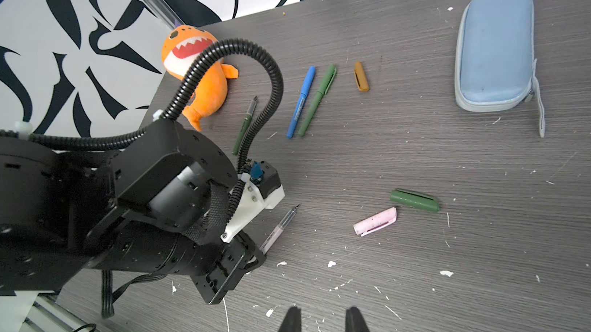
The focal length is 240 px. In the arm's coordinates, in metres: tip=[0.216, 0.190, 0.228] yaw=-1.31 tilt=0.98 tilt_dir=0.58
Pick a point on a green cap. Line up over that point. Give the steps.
Green cap: at (413, 200)
Going straight down, the gripper lands at: (401, 307)
Offset right in the picture ≈ 0.031 m
Offset up in the picture ≈ 0.112 m
Picture right, in the arm's axes = (cos(yaw), sin(yaw)) = (cos(-1.31), sin(-1.31)) = (0.258, -0.966)
Picture up, in the arm's axes = (-sin(yaw), cos(yaw)) = (0.966, 0.258)
Move = offset right × picture right + offset up × picture up = 0.031 × (0.258, -0.966) + 0.112 × (0.966, 0.258) = (0.116, -0.001) m
New position = tip + move = (0.216, 0.190) + (0.116, -0.001) = (0.332, 0.189) m
Distance to move = √(0.116² + (-0.001)²) = 0.116 m
Lined up before the move (within 0.02 m)? 0.116 ≥ 0.02, so no
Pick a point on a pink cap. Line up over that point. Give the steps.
Pink cap: at (376, 220)
Going straight down, the gripper lands at: (401, 307)
Offset right in the picture ≈ -0.017 m
Offset up in the picture ≈ 0.092 m
Picture right, in the arm's axes = (cos(yaw), sin(yaw)) = (cos(-1.31), sin(-1.31)) = (0.258, -0.966)
Picture up, in the arm's axes = (-sin(yaw), cos(yaw)) = (0.966, 0.258)
Move = offset right × picture right + offset up × picture up = -0.017 × (0.258, -0.966) + 0.092 × (0.966, 0.258) = (0.084, 0.040) m
New position = tip + move = (0.216, 0.190) + (0.084, 0.040) = (0.300, 0.230) m
Distance to move = √(0.084² + 0.040²) = 0.093 m
Lined up before the move (within 0.02 m)? 0.093 ≥ 0.02, so no
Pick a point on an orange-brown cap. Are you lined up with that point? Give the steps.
Orange-brown cap: at (361, 76)
Going straight down, the gripper lands at: (401, 307)
Offset right in the picture ≈ -0.020 m
Offset up in the picture ≈ 0.322 m
Picture right, in the arm's axes = (cos(yaw), sin(yaw)) = (cos(-1.31), sin(-1.31)) = (0.258, -0.966)
Picture up, in the arm's axes = (-sin(yaw), cos(yaw)) = (0.966, 0.258)
Move = offset right × picture right + offset up × picture up = -0.020 × (0.258, -0.966) + 0.322 × (0.966, 0.258) = (0.306, 0.102) m
New position = tip + move = (0.216, 0.190) + (0.306, 0.102) = (0.522, 0.292) m
Distance to move = √(0.306² + 0.102²) = 0.323 m
Lined up (within 0.02 m)? 0.323 ≥ 0.02, so no
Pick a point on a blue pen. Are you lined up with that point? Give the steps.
Blue pen: at (302, 101)
Going straight down, the gripper lands at: (401, 307)
Offset right in the picture ≈ -0.130 m
Offset up in the picture ≈ 0.311 m
Picture right, in the arm's axes = (cos(yaw), sin(yaw)) = (cos(-1.31), sin(-1.31)) = (0.258, -0.966)
Picture up, in the arm's axes = (-sin(yaw), cos(yaw)) = (0.966, 0.258)
Move = offset right × picture right + offset up × picture up = -0.130 × (0.258, -0.966) + 0.311 × (0.966, 0.258) = (0.267, 0.206) m
New position = tip + move = (0.216, 0.190) + (0.267, 0.206) = (0.483, 0.396) m
Distance to move = √(0.267² + 0.206²) = 0.337 m
Lined up (within 0.02 m)? 0.337 ≥ 0.02, so no
